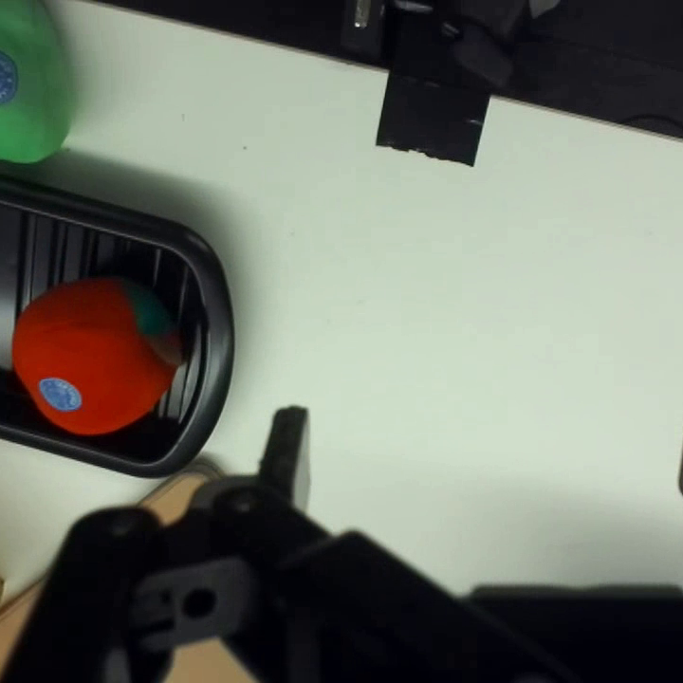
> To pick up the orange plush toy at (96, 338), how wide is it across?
7.5 centimetres
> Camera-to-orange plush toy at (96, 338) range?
31.9 centimetres
